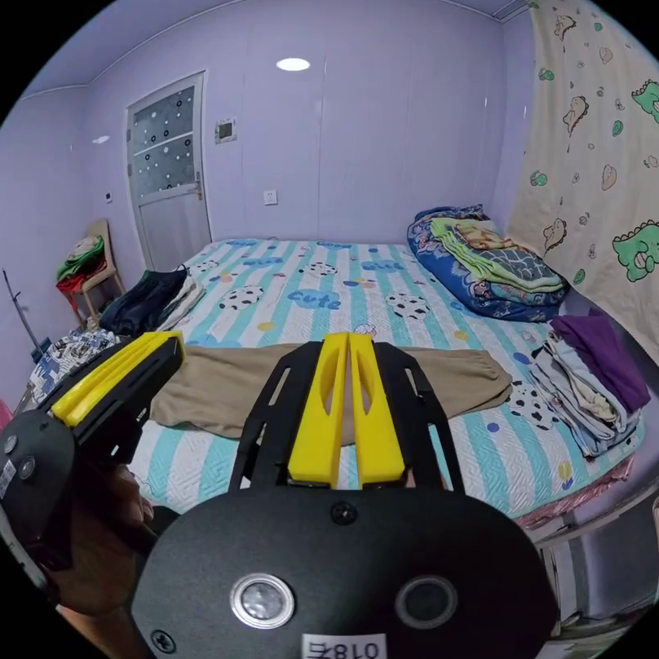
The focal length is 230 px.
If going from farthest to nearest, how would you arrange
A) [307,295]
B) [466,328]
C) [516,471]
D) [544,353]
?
[307,295] > [466,328] > [544,353] > [516,471]

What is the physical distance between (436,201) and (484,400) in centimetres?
145.6

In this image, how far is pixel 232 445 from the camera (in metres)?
0.409

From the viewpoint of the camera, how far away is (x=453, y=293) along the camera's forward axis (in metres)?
0.944

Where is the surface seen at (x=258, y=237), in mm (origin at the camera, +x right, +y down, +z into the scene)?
(-552, -705, 1664)

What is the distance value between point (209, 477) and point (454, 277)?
1.107 metres

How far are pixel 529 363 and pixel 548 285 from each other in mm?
455

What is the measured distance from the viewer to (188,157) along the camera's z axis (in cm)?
130.4

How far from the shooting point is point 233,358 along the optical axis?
1.965ft

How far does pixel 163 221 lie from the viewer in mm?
1619

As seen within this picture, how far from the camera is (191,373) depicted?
53.3cm

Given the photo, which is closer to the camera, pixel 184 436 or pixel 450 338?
pixel 184 436

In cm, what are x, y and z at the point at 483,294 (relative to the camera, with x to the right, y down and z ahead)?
(59.8, -14.4, 76.7)

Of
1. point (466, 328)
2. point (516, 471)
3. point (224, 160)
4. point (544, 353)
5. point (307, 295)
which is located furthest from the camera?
point (224, 160)

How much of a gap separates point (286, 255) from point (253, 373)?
3.211ft

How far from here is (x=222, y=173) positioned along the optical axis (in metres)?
1.387

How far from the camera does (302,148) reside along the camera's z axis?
1270 millimetres

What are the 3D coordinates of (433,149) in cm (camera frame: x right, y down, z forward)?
(66.9, -122.2, 116.9)

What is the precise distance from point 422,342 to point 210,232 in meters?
1.816

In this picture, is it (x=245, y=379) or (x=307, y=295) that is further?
(x=307, y=295)

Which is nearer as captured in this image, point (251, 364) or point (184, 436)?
point (184, 436)

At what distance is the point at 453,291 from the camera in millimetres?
937

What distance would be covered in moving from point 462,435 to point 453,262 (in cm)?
84.5
